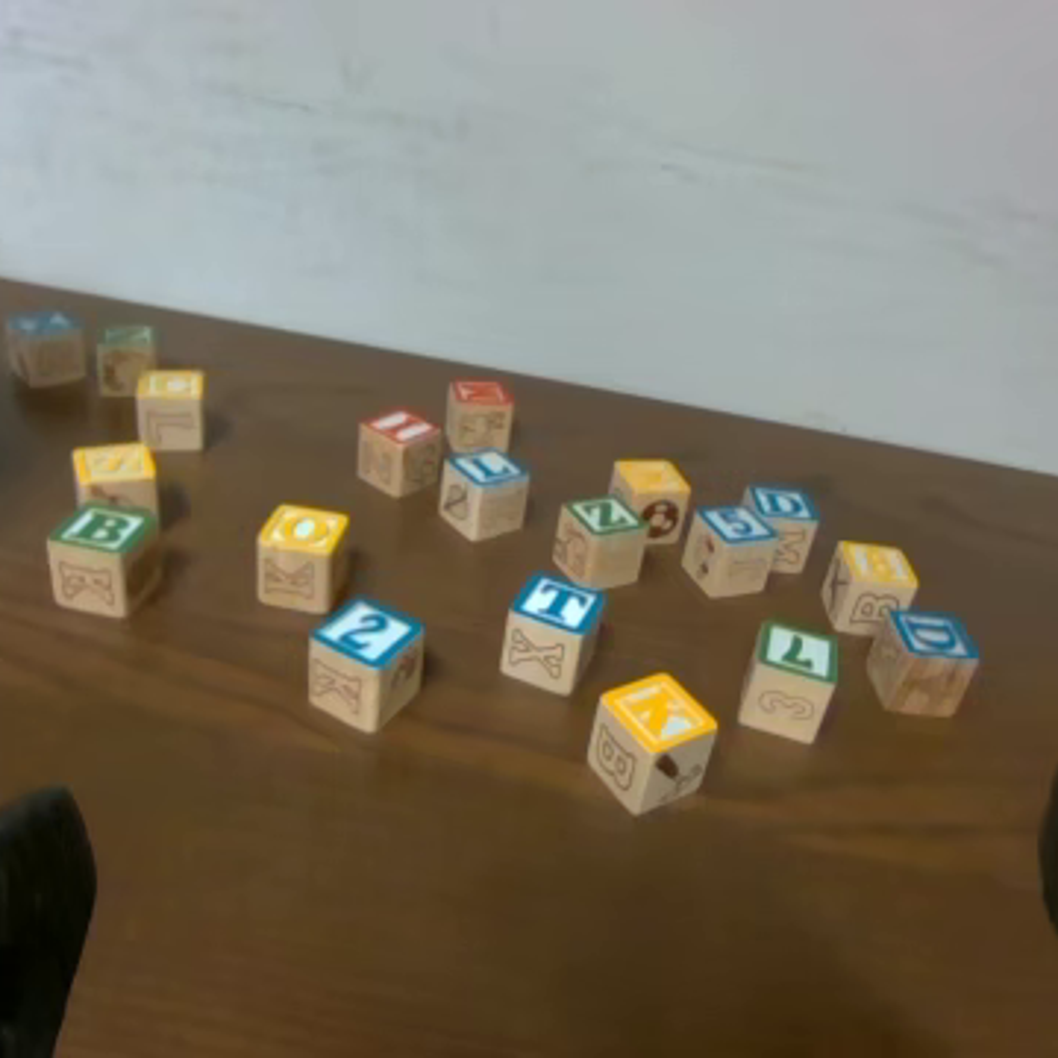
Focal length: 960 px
Query: Is the cube seen at (551,636) too wide to fit between gripper fingers opened all the way to 56 mm?
Result: No.
Query: Which 3D move takes the cube seen at (551,636) to the yellow block seen at (656,706), stated as camera left/right, up/down and forward/back distances? Measure in mm. Positive means left and up and forward.
Result: (-35, -19, -35)
